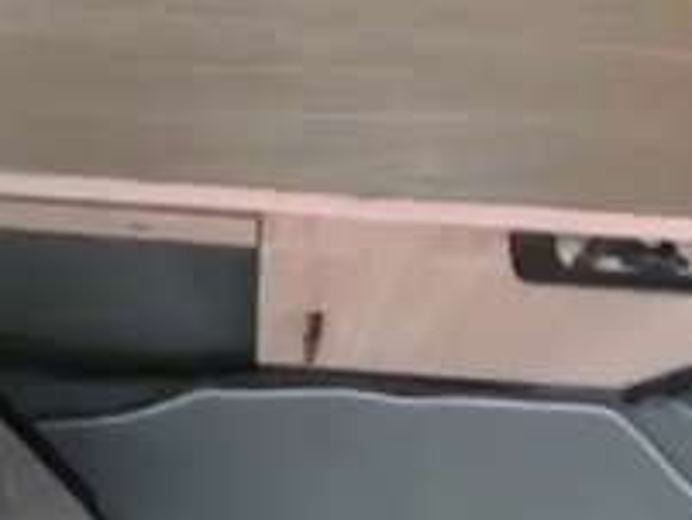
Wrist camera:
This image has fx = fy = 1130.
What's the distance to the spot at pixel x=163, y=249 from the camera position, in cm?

114.7 cm

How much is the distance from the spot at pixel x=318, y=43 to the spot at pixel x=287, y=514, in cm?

76.7 cm

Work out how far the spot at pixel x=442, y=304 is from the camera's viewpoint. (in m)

0.706 m

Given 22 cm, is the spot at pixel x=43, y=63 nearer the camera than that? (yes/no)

No

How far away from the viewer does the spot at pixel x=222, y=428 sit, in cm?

113.2 cm

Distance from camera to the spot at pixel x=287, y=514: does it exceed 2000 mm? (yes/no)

No

